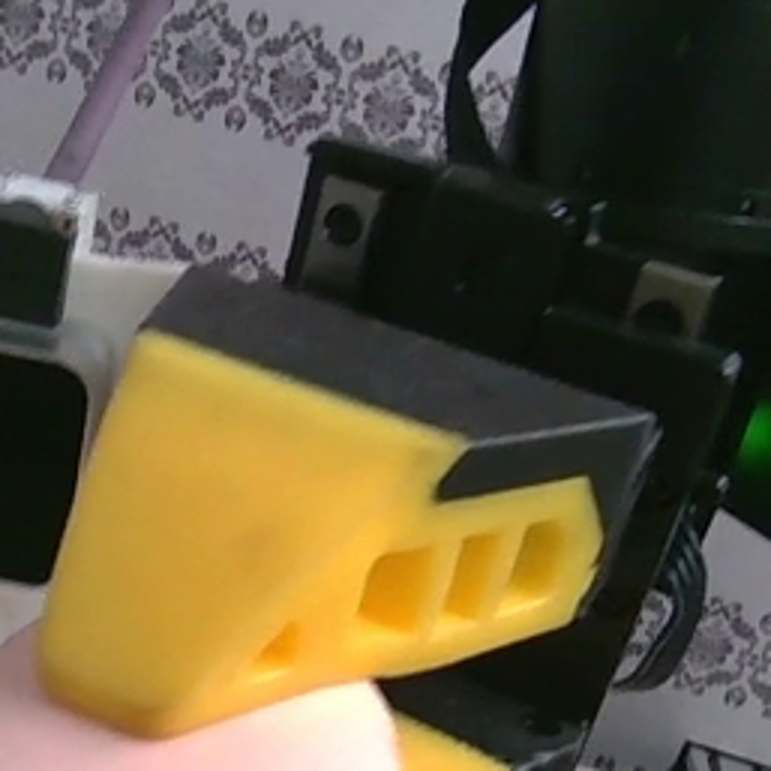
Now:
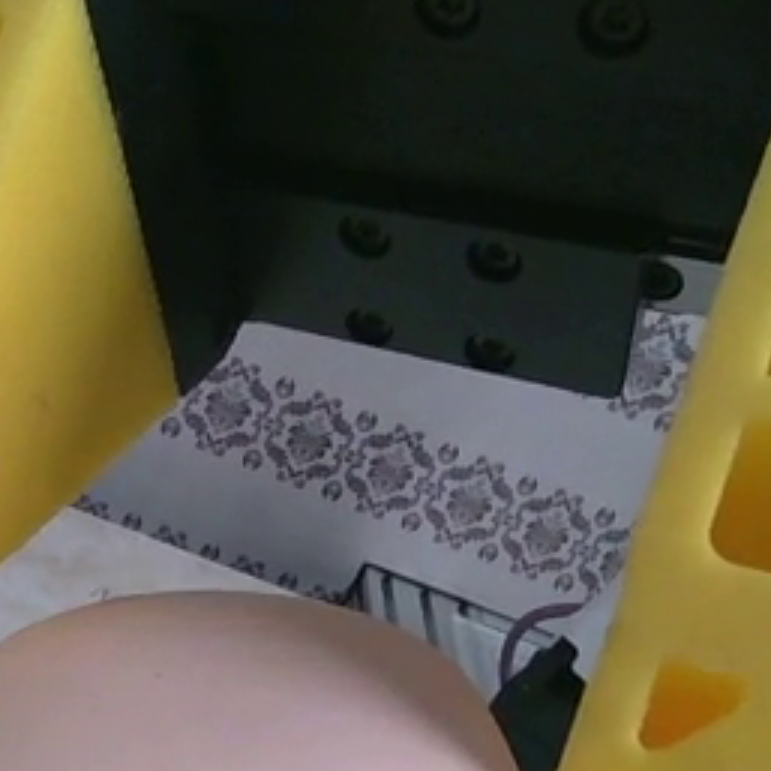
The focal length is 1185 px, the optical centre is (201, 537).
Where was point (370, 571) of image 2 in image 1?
[693, 750]
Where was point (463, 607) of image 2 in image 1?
out of view
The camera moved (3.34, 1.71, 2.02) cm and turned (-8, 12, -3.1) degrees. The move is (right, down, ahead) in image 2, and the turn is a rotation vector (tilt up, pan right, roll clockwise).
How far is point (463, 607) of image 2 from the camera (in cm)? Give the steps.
Same point in image 1: out of view, so can't triangulate
Estimated depth ≈ 83.3 cm
